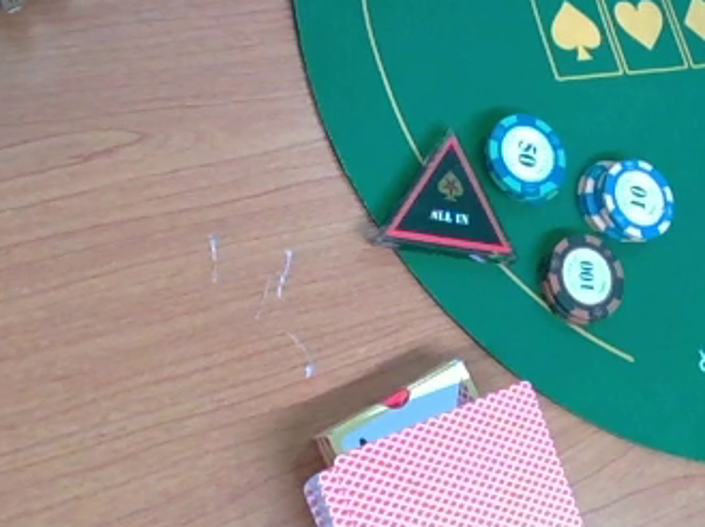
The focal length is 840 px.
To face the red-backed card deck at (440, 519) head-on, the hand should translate 28 millimeters to the right and 168 millimeters down.
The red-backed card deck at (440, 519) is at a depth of 306 millimeters.
